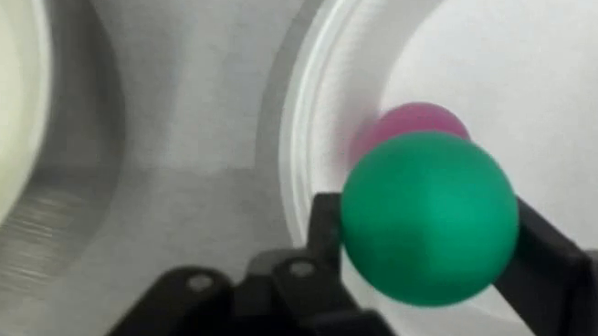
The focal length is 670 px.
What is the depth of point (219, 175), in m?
0.280
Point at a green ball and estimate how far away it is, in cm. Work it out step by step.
Position in the image: (428, 220)
Opposite edges: (341, 219), (518, 219)
Size in pixels = 518 - 341 = 177 px
True size ≈ 3.9 cm
Distance from the camera = focal length × true size / size in pixels = 670 × 3.9 / 177 = 14.8 cm
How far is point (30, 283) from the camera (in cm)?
29.3
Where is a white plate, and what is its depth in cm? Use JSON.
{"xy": [596, 92], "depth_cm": 26.8}
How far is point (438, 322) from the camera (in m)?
0.280
